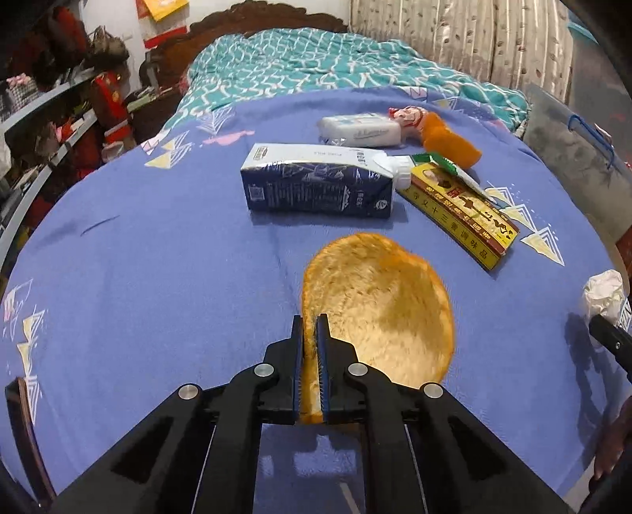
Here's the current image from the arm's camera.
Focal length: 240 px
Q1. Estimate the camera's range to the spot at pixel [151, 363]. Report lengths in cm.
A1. 13cm.

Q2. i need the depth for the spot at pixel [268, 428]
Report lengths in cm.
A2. 11cm.

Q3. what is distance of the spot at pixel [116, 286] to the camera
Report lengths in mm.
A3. 164mm.

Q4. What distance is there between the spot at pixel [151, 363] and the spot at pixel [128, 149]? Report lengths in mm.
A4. 1934mm.

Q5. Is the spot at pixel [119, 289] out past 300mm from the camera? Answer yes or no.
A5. No.

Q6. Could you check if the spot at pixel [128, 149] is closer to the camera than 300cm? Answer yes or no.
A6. Yes.

